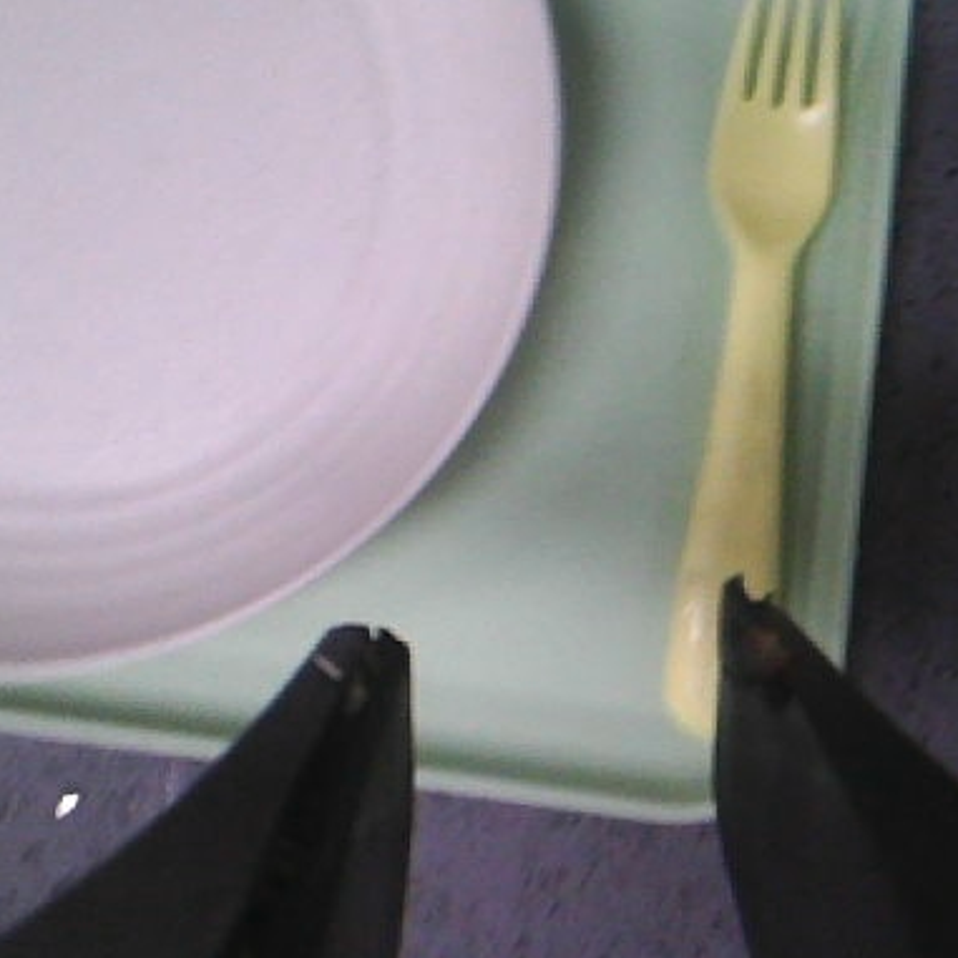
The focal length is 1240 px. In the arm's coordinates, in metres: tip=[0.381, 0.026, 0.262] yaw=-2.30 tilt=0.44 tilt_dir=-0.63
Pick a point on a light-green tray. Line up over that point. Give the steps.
Light-green tray: at (521, 577)
Spot straight below the gripper: (591, 574)
Offset right in the image: about -0.015 m
Offset up in the image: about 0.000 m
Image right, in the arm's axes = (cos(yaw), sin(yaw)) = (cos(-2.30), sin(-2.30)) = (-0.666, -0.746)
Image up, in the arm's axes = (-sin(yaw), cos(yaw)) = (0.746, -0.666)
Move = offset right * image right + offset up * image up = -0.015 * (-0.666, -0.746) + 0.000 * (0.746, -0.666) = (0.010, 0.011) m
Target = tip + move = (0.381, 0.026) + (0.010, 0.011) = (0.391, 0.037) m
Distance to move = sqrt(0.010^2 + 0.011^2) = 0.015 m
Lined up to begin with (within 0.02 m)? 0.015 < 0.02, so yes
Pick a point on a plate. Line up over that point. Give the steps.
Plate: at (164, 172)
Spot straight below the gripper: (591, 574)
Offset right in the image: about -0.089 m
Offset up in the image: about 0.089 m
Image right, in the arm's axes = (cos(yaw), sin(yaw)) = (cos(-2.30), sin(-2.30)) = (-0.666, -0.746)
Image up, in the arm's axes = (-sin(yaw), cos(yaw)) = (0.746, -0.666)
Move = offset right * image right + offset up * image up = -0.089 * (-0.666, -0.746) + 0.089 * (0.746, -0.666) = (0.126, 0.007) m
Target = tip + move = (0.381, 0.026) + (0.126, 0.007) = (0.507, 0.033) m
Distance to move = sqrt(0.126^2 + 0.007^2) = 0.126 m
Lined up to begin with (within 0.02 m)? 0.126 >= 0.02, so no
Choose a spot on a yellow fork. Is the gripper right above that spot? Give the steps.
Yellow fork: at (773, 154)
Spot straight below the gripper: (591, 574)
Offset right in the image: about 0.040 m
Offset up in the image: about 0.087 m
Image right, in the arm's axes = (cos(yaw), sin(yaw)) = (cos(-2.30), sin(-2.30)) = (-0.666, -0.746)
Image up, in the arm's axes = (-sin(yaw), cos(yaw)) = (0.746, -0.666)
Move = offset right * image right + offset up * image up = 0.040 * (-0.666, -0.746) + 0.087 * (0.746, -0.666) = (0.038, -0.088) m
Target = tip + move = (0.381, 0.026) + (0.038, -0.088) = (0.419, -0.062) m
Distance to move = sqrt(0.038^2 + (-0.088)^2) = 0.096 m
Lined up (within 0.02 m)? 0.096 >= 0.02, so no
